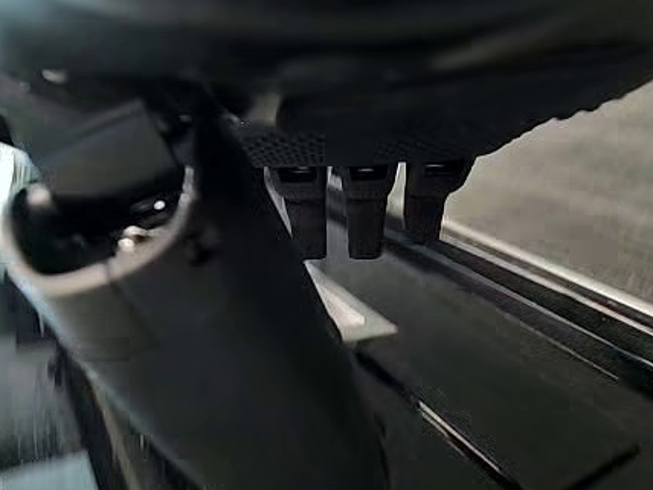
Quick one: point [638, 179] nearer the lens than point [560, 46]?
A) No
B) Yes
A)

Estimate the camera's range to point [54, 246].
A) 53mm
B) 81mm
A)

Estimate the camera's range to point [203, 376].
A) 55mm
B) 92mm
A)

Find the distance between point [579, 254] and the camera.
A) 978mm
B) 652mm
C) 1468mm
D) 434mm
B)

Point [579, 254] and point [580, 199]: distance?
A) 77mm
B) 163mm
A)

What's the camera depth reading for point [580, 199]?
A) 221mm
B) 652mm
C) 317mm
D) 455mm
B)

